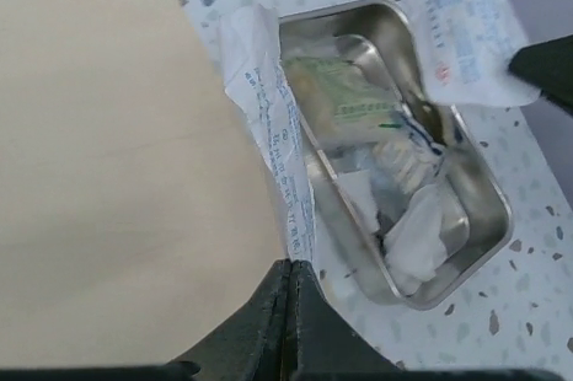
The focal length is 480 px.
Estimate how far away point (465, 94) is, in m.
0.230
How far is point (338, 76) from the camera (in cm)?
36.7
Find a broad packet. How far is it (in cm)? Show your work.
Location: (460, 19)
Opposite edges: (414, 42), (515, 14)
Size in the image = sqrt((515 - 414)^2 + (42 - 14)^2) = 105 px
Real size ≈ 4.9 cm
Distance = focal length * real size / size in the image = 480 * 4.9 / 105 = 22.4 cm
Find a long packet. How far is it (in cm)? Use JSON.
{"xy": [269, 123], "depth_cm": 13.1}
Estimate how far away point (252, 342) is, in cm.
8.5
